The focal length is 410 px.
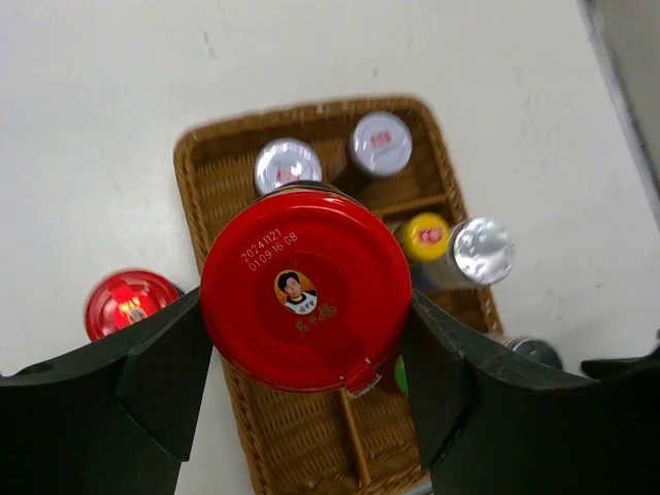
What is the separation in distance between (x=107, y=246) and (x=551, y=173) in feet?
1.895

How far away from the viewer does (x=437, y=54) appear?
1.823 ft

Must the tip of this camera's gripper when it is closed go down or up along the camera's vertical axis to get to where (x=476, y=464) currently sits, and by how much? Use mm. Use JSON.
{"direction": "down", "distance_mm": 22}

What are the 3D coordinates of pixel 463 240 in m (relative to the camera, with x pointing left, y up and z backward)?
(-0.119, 0.009, -0.339)

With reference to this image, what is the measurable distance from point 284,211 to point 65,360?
0.211 feet

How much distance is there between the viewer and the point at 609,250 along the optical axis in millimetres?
574

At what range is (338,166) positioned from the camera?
0.483 m

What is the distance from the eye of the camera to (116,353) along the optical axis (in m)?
0.085

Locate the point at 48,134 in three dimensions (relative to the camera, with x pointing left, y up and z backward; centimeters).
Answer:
(28.5, 12.2, -41.7)

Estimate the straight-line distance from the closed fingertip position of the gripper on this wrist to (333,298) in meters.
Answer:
0.027

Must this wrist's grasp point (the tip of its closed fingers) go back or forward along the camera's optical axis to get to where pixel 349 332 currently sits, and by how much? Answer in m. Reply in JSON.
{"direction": "back", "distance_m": 0.023}

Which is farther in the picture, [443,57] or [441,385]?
[443,57]

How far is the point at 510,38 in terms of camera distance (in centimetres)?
59.3

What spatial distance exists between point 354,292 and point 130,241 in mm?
364

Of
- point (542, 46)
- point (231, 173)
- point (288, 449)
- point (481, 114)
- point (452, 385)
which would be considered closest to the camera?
point (452, 385)

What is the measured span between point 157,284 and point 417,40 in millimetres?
475

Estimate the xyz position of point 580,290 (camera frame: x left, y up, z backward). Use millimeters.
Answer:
(-354, -53, -551)

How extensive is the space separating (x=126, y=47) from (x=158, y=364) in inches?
18.64

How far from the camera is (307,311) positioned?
4.90 inches

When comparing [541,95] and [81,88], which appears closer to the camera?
[81,88]

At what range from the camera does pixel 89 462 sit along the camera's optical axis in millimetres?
71

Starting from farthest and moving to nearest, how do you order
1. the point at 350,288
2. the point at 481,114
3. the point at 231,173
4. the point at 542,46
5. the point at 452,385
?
the point at 542,46
the point at 481,114
the point at 231,173
the point at 350,288
the point at 452,385

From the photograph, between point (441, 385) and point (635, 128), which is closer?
point (441, 385)

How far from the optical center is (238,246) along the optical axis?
0.119 m

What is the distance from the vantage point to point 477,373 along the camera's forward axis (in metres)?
0.072

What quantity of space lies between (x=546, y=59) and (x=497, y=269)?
0.445m

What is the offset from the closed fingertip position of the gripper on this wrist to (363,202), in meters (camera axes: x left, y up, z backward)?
(-0.055, 0.075, -0.336)
